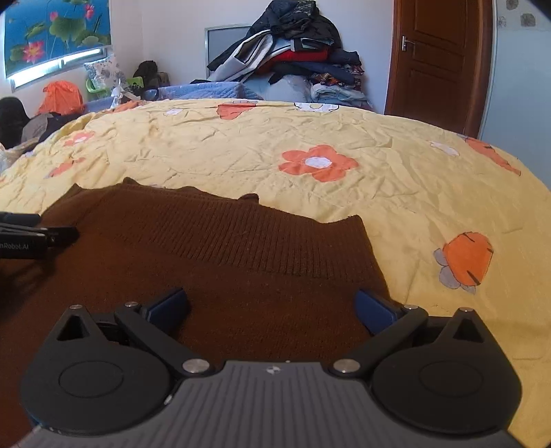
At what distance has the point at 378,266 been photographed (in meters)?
0.161

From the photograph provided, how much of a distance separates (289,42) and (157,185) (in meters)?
1.793

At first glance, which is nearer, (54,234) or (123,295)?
(123,295)

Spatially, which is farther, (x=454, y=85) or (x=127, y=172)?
(x=454, y=85)

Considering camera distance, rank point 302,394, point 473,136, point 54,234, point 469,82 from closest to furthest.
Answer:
point 302,394, point 54,234, point 473,136, point 469,82

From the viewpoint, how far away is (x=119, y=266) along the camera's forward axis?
0.161m

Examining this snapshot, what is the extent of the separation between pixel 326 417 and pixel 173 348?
0.045 metres

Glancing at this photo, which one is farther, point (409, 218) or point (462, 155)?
point (462, 155)

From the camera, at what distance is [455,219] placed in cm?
20.9

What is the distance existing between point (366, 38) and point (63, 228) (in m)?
2.424

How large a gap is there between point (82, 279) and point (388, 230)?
0.786ft

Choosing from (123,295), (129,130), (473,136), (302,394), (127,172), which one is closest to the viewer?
(302,394)

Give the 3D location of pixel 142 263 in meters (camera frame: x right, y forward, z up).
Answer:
(-0.092, 0.166, -0.022)

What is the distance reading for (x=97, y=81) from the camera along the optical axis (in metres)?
1.651

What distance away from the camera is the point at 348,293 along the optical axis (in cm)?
14.4

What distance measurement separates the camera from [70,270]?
0.519ft

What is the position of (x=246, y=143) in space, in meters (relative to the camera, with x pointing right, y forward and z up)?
(-0.038, 0.356, 0.128)

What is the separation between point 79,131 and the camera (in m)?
0.509

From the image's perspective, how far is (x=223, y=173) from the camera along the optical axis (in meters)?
0.282

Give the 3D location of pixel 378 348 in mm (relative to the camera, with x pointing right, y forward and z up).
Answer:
(31, 65, -34)

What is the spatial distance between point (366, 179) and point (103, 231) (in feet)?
0.889

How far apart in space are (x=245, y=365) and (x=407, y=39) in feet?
8.226

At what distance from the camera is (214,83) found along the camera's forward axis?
877 millimetres
